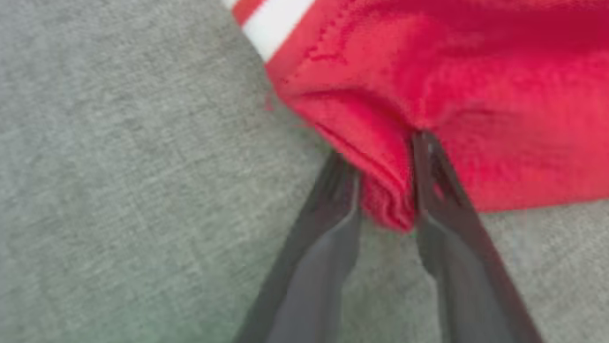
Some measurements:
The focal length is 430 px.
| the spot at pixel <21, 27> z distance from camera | 8.3cm |
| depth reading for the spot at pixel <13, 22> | 8.3cm |
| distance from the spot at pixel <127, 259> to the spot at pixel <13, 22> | 4.8cm |
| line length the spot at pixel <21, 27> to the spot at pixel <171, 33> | 2.7cm |
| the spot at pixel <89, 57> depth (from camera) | 8.3cm |
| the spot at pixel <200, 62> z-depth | 8.4cm |
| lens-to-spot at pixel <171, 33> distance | 8.4cm |
